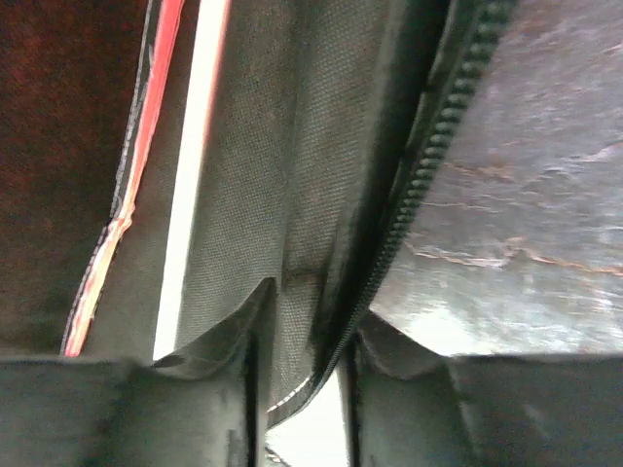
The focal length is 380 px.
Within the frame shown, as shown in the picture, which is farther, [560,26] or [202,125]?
[202,125]

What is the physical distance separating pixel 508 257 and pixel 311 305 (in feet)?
0.226

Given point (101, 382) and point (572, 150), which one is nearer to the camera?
point (101, 382)

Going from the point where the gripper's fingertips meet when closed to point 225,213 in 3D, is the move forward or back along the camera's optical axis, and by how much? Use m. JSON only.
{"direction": "forward", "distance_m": 0.023}

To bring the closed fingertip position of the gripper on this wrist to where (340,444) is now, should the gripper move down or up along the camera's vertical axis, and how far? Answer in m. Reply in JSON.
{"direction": "down", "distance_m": 0.093}

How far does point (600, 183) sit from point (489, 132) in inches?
1.31

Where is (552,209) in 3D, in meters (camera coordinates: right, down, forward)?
(0.073, -0.007, 0.113)

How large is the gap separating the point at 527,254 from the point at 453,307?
0.034 m

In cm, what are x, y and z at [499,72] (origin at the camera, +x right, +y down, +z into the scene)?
(5.7, -4.9, 11.3)

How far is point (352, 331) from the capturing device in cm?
9.7

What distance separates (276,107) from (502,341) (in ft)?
0.400

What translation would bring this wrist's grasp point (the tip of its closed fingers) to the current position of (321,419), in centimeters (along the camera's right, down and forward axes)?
(0.9, 8.2, 6.0)

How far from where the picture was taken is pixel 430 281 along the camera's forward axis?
14.6cm

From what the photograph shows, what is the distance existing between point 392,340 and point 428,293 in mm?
67

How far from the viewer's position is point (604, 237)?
10.6 centimetres

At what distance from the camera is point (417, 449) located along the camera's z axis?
0.047m

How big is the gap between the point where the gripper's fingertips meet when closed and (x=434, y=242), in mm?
52

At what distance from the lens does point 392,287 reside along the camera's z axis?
15.8cm

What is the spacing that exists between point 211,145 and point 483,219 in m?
0.117

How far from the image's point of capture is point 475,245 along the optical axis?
0.131m

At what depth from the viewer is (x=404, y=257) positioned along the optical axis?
151 mm

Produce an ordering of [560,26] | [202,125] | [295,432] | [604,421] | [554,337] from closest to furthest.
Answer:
[604,421] → [560,26] → [554,337] → [202,125] → [295,432]

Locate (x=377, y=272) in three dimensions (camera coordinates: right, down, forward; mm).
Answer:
(21, 12, 116)

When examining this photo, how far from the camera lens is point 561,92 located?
104mm

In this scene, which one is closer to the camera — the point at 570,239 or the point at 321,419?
the point at 570,239

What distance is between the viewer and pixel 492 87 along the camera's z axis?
115 mm

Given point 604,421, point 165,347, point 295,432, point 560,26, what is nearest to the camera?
point 604,421
